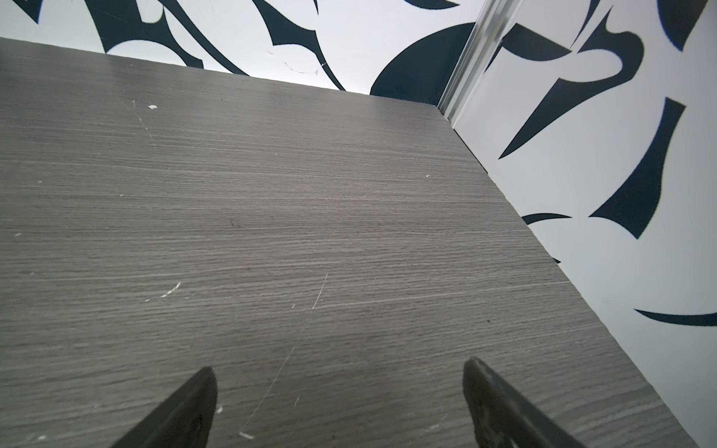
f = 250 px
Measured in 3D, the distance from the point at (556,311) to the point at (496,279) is 2 inches.
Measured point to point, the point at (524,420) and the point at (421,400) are 4 inches apart.
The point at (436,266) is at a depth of 8 inches.
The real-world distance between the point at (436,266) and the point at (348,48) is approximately 13 inches.
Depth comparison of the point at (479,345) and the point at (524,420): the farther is the point at (479,345).
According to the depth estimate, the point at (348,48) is 15 inches from the camera.
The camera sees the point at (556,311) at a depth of 8 inches.
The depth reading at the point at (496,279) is 9 inches.
